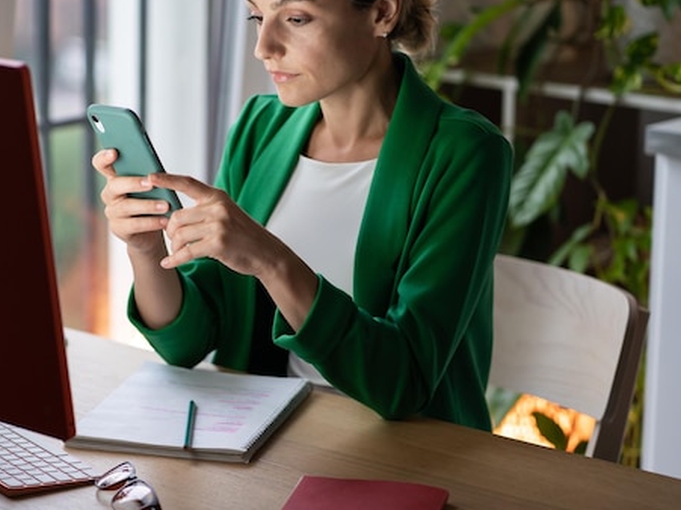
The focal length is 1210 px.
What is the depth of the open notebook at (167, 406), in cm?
138.7
